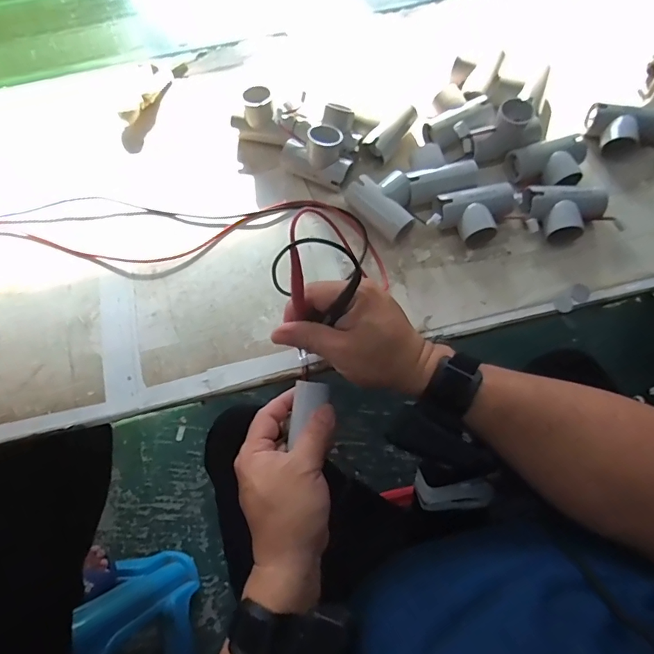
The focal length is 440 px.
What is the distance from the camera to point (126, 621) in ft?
2.581

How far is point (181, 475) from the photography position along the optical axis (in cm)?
110.1

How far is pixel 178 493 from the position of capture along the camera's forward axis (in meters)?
1.088

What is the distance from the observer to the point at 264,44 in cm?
56.8

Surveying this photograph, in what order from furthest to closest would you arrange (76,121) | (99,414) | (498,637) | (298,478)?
(76,121)
(99,414)
(298,478)
(498,637)

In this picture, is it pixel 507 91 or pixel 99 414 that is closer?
pixel 99 414

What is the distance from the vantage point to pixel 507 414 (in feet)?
1.104

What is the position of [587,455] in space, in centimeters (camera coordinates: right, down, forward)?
(18.5, 9.1, 31.0)

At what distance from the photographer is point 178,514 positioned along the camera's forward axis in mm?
1071

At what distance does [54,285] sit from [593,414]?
1.684 feet

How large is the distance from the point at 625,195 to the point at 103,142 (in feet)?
1.960

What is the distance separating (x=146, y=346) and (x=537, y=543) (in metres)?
0.387

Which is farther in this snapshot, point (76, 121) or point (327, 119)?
point (76, 121)

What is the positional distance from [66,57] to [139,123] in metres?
0.179

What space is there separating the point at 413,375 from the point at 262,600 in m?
0.196

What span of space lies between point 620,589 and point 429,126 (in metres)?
0.441

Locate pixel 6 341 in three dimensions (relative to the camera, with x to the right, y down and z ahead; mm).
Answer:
(-323, 15, 439)

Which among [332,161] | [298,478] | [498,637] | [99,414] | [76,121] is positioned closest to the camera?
[498,637]

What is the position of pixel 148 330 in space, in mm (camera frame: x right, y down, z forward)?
(-180, 3, 439)

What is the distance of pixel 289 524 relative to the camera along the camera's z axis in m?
0.318

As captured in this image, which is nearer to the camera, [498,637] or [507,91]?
[498,637]

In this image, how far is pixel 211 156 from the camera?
512mm

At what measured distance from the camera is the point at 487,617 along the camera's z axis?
29.0cm
